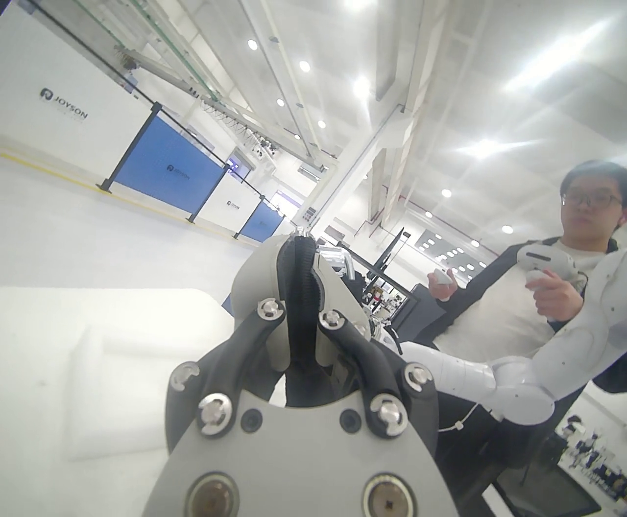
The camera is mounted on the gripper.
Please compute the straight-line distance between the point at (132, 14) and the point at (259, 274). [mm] approx. 6711 mm
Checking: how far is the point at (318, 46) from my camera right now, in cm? approx. 407.5 cm
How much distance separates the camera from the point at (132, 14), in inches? approx. 151.4 in
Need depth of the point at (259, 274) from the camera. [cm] approx. 10.8 cm
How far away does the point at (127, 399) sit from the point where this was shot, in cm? approx. 28.6 cm
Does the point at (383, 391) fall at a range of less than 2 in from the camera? no
